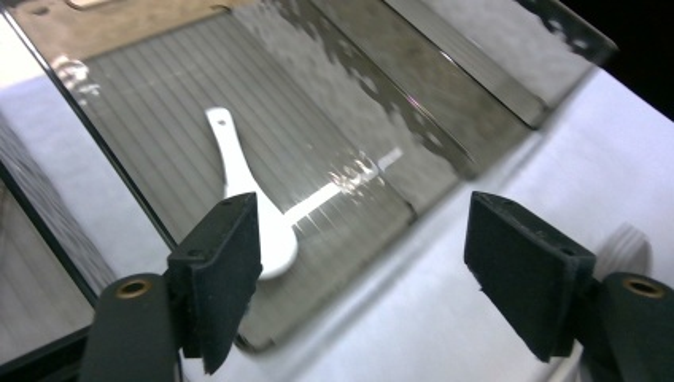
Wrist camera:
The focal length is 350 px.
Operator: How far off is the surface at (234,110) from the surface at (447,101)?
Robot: 19.1 centimeters.
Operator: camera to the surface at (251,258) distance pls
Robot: 9.1 centimeters.
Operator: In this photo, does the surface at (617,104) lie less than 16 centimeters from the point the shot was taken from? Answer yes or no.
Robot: No.
